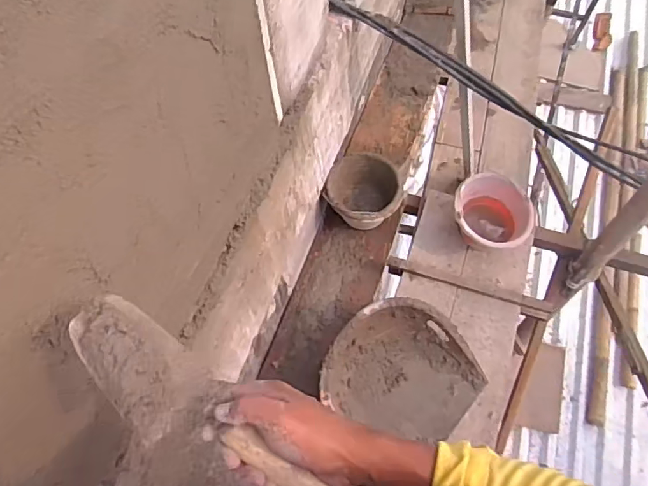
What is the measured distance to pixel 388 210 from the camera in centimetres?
164.9

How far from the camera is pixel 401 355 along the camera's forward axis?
151.0cm

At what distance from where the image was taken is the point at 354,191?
5.924ft

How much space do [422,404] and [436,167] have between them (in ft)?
2.89

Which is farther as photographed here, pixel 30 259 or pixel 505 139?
pixel 505 139

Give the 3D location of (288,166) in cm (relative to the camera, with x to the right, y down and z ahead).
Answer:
(-7.4, -17.4, 113.2)

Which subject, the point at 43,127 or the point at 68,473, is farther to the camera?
the point at 68,473

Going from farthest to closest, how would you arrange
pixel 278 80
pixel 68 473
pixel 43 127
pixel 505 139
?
pixel 505 139, pixel 278 80, pixel 68 473, pixel 43 127

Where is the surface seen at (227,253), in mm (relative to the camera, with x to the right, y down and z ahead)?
(-176, 16, 970)

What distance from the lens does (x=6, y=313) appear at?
1.678 ft

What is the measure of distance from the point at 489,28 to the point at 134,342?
89.24 inches

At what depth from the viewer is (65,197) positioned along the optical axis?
0.54 metres

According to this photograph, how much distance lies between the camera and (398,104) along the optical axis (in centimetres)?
197.4

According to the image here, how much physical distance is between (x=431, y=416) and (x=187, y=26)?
123.5 centimetres

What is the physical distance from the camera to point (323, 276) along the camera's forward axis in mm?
1704

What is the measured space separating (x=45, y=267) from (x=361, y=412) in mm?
1092

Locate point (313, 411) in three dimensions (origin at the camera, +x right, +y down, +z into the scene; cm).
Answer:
(-0.7, 14.4, 44.8)

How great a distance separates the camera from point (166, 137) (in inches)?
26.62

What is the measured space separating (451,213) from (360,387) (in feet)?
2.15

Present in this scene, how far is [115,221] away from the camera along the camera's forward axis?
0.62 meters

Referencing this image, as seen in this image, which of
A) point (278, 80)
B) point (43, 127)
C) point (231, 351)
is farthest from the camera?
point (231, 351)

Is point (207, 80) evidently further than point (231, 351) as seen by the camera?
No

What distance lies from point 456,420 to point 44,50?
4.455 ft
